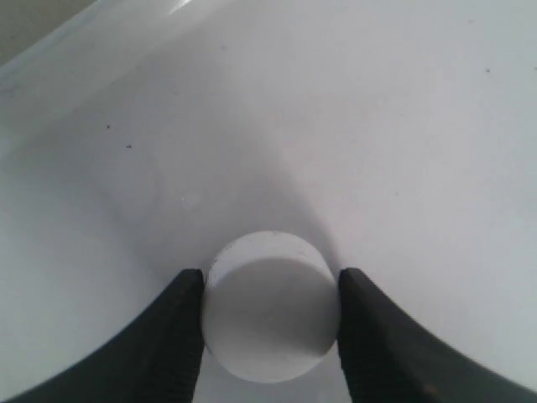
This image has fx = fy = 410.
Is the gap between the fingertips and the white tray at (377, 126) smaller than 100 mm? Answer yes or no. yes
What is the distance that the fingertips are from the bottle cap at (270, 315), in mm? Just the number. 7
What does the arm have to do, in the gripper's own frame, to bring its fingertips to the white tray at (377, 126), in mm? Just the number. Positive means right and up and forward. [34, 45, 31]
